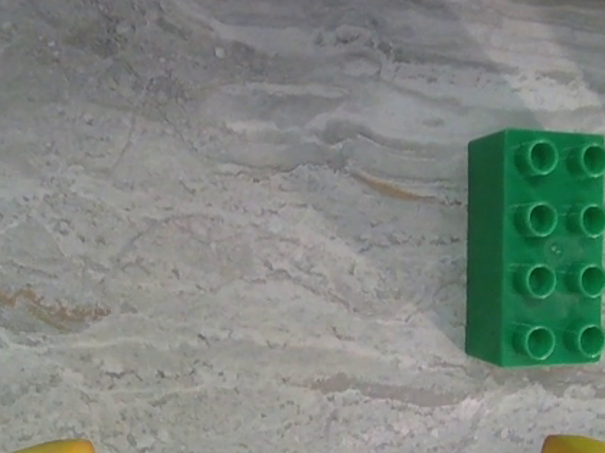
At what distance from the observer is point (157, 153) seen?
0.481 ft

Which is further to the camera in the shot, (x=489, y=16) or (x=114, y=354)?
(x=489, y=16)

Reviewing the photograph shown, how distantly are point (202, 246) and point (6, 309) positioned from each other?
0.164ft

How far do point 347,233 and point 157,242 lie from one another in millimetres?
51

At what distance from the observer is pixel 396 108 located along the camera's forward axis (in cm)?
16.2

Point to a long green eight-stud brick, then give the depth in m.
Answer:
[536, 246], 0.150 m

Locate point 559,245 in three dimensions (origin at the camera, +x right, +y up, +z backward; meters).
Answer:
(0.069, -0.005, -0.151)

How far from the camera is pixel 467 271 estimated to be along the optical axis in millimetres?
165

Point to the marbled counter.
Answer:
[157, 200]

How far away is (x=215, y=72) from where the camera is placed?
15.1cm

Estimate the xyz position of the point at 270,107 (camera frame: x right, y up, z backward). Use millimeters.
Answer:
(-9, 32, -154)

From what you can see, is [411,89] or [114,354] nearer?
[114,354]

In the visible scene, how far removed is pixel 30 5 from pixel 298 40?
6.7 cm

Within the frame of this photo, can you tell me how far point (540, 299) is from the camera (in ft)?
0.488

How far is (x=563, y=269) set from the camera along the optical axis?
151 millimetres

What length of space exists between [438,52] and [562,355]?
0.092 m

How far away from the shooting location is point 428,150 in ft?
0.538

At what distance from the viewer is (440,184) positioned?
0.540ft
